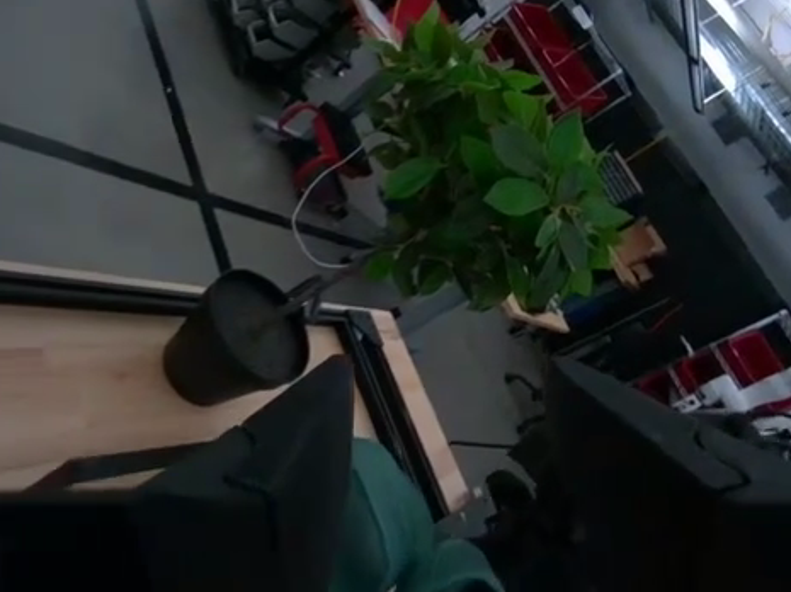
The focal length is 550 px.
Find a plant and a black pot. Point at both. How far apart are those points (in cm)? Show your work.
Plant: pixel (504, 216), depth ≈ 35.7 cm
Black pot: pixel (235, 352), depth ≈ 47.6 cm
Offset across the image ≈ 23.3 cm
Depth offset = 47.6 − 35.7 = 11.9 cm
Distance = √(offset across the image² + depth offset²) = √(23.3² + 11.9²) = 26.2 cm
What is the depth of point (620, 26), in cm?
483.0
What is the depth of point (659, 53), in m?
4.693
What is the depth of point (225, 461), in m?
0.065
